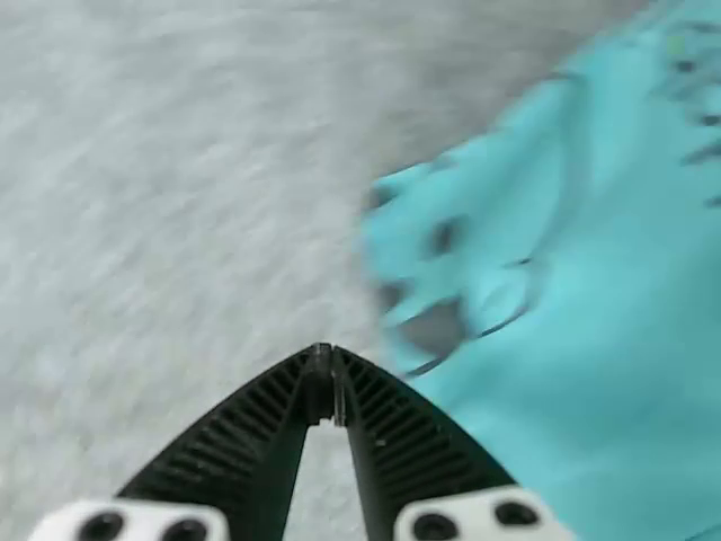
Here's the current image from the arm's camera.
In the real scene, the spot at pixel 62,319 and the spot at pixel 250,333 are separated by 2.7 in, point to point.
The spot at pixel 62,319 is at a depth of 7.3 in.
Looking at the spot at pixel 258,103 and the spot at pixel 468,490, the one further back is the spot at pixel 258,103.
